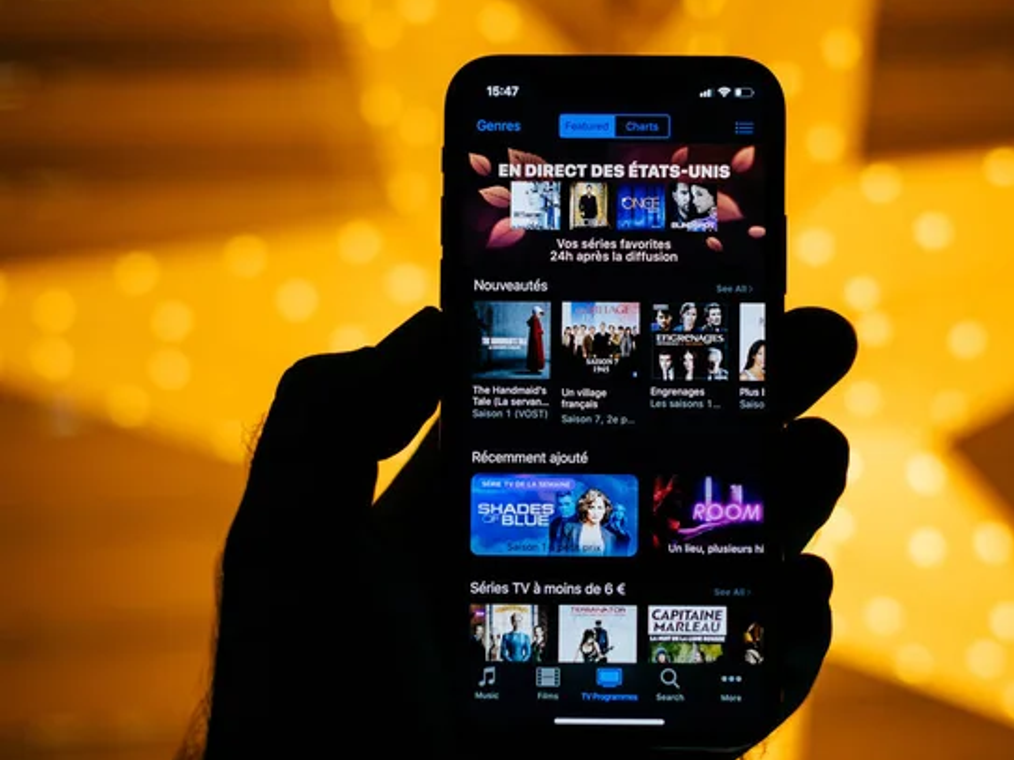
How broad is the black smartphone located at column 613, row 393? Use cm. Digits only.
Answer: 6.9
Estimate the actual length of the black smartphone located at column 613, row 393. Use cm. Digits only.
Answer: 14.1
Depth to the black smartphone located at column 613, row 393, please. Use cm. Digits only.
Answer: 34.1
